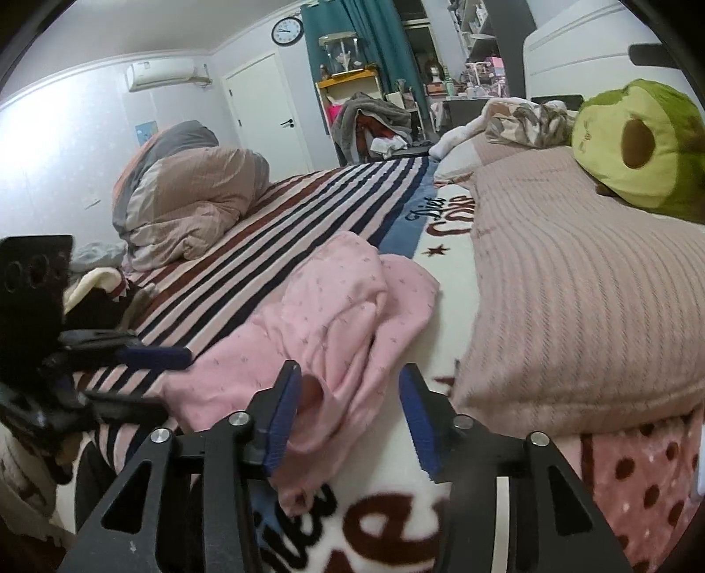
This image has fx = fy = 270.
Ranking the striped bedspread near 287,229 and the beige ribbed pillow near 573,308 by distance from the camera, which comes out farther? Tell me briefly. The striped bedspread is deeper.
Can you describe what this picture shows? A robot gripper is held over a bed with a striped cover, where a crumpled pink garment lies near a pillow and an avocado plush, with a bundled duvet and a cluttered room behind.
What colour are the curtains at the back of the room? Teal
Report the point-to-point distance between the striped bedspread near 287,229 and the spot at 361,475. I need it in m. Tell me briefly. roughly 0.601 m
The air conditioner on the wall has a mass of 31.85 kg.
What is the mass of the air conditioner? 31.85 kg
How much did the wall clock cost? The photo doesn't show what the clock cost, so I can't tell.
